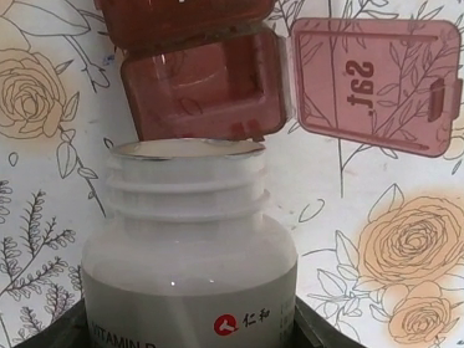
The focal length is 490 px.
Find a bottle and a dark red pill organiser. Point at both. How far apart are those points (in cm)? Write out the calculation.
Bottle: at (189, 274), depth ≈ 9.4 cm
Dark red pill organiser: at (183, 0), depth ≈ 10.6 cm
Gap across the image ≈ 5.9 cm
Depth gap = 10.6 - 9.4 = 1.2 cm
Distance = √(gap across the image² + depth gap²) = √(5.9² + 1.2²) = 6.0 cm
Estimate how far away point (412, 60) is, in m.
0.094
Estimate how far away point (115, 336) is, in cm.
10.2
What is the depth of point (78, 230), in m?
0.165
